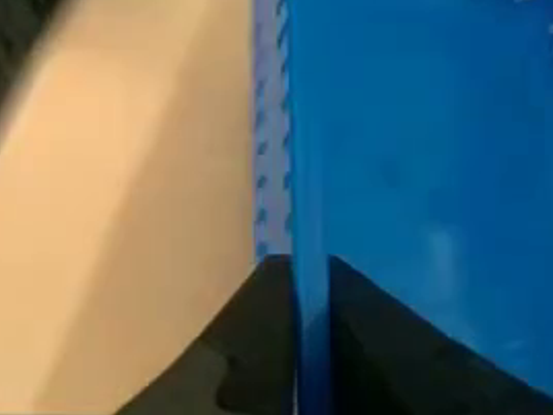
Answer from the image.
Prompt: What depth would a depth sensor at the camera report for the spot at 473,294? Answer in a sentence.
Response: The distance between the lens and the spot at 473,294 is 6.9 in.

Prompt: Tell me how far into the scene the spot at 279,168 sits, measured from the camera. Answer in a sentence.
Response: The depth of the spot at 279,168 is 5.0 in.

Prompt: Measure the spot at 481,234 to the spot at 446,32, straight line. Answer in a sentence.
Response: The vector from the spot at 481,234 to the spot at 446,32 has a length of 2.3 in.

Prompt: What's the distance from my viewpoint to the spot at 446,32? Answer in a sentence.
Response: The distance between the lens and the spot at 446,32 is 7.6 in.

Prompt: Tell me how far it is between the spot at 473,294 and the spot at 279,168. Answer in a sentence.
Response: The straight-line distance between the spot at 473,294 and the spot at 279,168 is 3.0 in.

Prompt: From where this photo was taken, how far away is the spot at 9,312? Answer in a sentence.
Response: The z-distance from the camera to the spot at 9,312 is 7.1 in.

